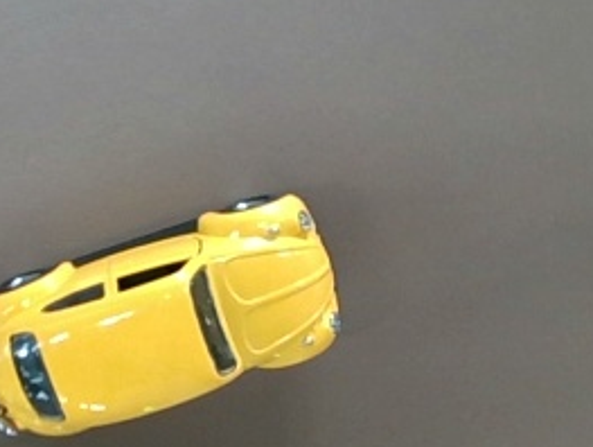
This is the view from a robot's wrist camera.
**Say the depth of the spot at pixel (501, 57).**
Estimated at 27cm.

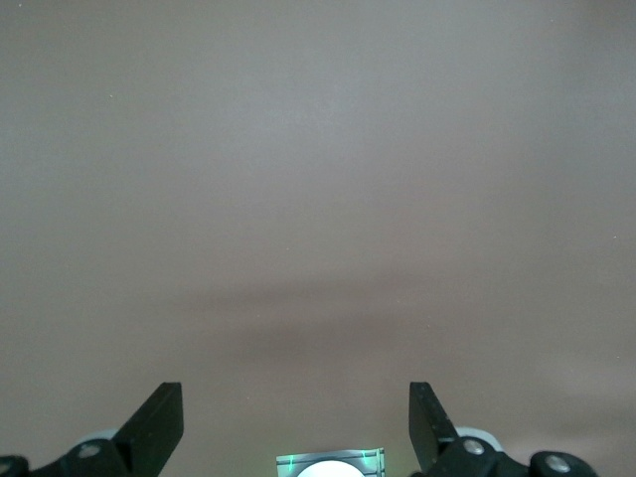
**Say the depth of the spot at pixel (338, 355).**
Estimated at 66cm.

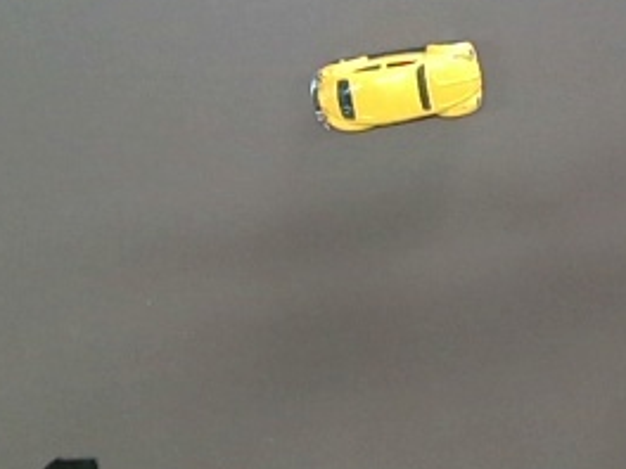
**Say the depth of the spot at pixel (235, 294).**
Estimated at 66cm.

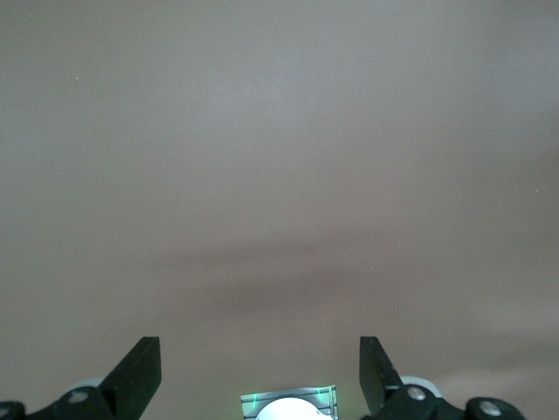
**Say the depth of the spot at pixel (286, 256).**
Estimated at 64cm.

